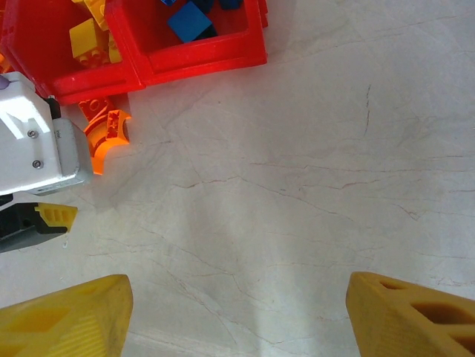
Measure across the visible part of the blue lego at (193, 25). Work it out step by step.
Physical size ~ 3.0 cm
Endpoints: (180, 38), (205, 15)
Apparent size = sqrt((205 - 180)**2 + (38 - 15)**2) = 34 px
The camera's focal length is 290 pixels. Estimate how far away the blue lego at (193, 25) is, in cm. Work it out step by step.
Depth = focal length * physical size / apparent size = 290 * 3.0 / 34 = 25.6 cm
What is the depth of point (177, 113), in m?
0.299
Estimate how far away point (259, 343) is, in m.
0.236
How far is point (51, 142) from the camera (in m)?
0.177
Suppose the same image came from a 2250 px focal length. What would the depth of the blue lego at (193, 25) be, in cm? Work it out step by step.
Depth = focal length * physical size / apparent size = 2250 * 3.0 / 34 = 198.5 cm
